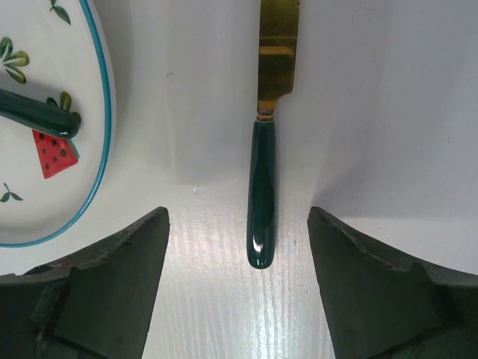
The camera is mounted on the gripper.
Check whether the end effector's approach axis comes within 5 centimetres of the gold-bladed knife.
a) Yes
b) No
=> b
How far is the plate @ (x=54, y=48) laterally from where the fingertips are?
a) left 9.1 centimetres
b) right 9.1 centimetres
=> a
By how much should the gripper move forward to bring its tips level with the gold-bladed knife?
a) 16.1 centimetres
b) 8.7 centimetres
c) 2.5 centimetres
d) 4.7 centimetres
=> d
